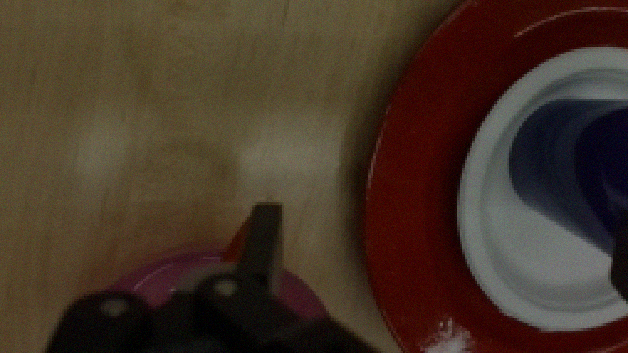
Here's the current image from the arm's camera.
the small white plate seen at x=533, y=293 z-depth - 31.8 cm.
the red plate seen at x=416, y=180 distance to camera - 28.8 cm.
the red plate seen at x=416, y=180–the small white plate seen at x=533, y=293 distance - 9.5 cm.
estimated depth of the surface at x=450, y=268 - 30.8 cm.
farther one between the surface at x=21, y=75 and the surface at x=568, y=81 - The surface at x=568, y=81.
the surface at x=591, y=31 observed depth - 29.7 cm.
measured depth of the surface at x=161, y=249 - 28.7 cm.
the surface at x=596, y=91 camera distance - 30.8 cm.
